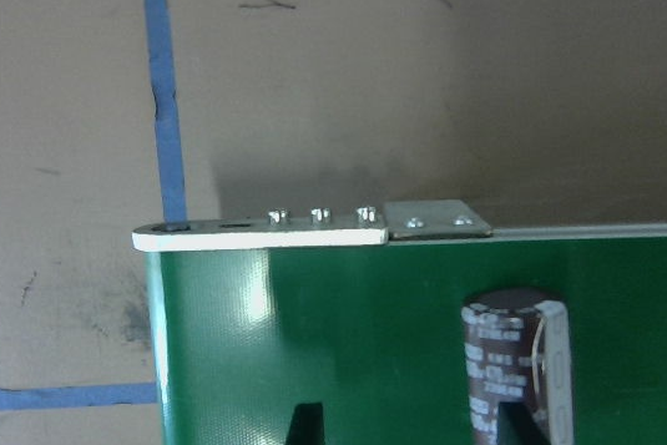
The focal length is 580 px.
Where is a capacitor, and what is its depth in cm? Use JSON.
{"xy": [516, 327], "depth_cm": 17.4}
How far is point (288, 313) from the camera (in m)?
0.185
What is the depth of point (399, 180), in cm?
24.7
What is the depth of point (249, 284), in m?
0.183
